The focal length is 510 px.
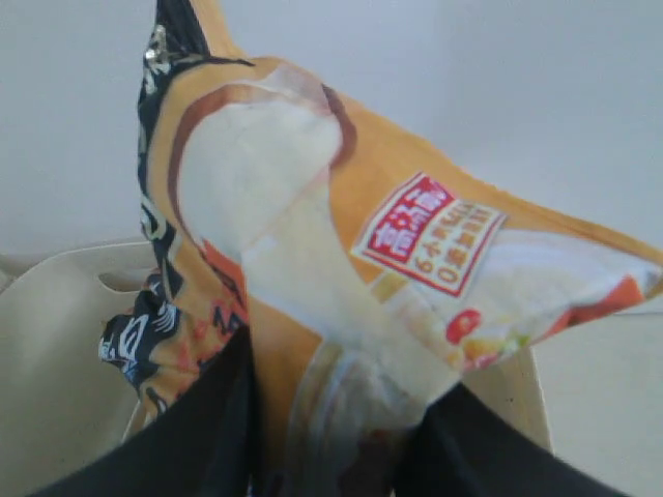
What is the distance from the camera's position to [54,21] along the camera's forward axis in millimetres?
236

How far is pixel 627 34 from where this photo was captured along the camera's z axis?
0.196 metres

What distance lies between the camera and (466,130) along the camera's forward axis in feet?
0.806

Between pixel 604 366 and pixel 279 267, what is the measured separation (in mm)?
308

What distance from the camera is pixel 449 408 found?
74mm

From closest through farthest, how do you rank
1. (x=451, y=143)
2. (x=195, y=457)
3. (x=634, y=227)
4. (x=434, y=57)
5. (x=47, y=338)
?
(x=195, y=457) → (x=434, y=57) → (x=451, y=143) → (x=634, y=227) → (x=47, y=338)

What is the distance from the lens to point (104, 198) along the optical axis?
34.3 cm

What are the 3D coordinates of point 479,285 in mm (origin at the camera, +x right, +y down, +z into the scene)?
(22, 9, 76)

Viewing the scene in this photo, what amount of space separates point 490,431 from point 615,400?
293 millimetres

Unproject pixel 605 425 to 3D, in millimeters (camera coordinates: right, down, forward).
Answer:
(161, 116, 302)

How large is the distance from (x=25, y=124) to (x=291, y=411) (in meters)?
0.290

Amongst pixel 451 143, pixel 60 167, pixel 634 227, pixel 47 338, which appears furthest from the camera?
pixel 47 338

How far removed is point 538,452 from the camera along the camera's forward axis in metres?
0.064

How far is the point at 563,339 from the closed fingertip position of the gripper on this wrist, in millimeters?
277

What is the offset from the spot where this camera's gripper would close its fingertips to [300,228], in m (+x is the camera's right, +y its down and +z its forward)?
(-0.004, -0.032, -0.032)

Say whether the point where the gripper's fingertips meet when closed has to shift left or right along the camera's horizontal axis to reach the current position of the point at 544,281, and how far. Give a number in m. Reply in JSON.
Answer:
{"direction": "right", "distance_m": 0.033}

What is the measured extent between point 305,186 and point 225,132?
0.022 metres

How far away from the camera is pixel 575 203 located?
0.890 feet

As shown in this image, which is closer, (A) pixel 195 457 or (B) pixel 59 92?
(A) pixel 195 457

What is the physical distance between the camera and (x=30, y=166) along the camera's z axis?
1.079ft

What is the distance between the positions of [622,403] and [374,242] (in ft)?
0.972

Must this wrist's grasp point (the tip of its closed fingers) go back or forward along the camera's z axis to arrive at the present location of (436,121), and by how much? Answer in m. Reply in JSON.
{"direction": "forward", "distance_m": 0.124}

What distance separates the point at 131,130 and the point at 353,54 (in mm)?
139

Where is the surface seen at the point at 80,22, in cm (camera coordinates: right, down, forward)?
(-11.3, -9.3, 23.4)

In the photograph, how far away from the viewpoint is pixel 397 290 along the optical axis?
7.8 centimetres

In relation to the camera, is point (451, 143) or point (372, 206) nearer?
point (372, 206)

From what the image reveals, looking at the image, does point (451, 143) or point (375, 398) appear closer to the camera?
point (375, 398)
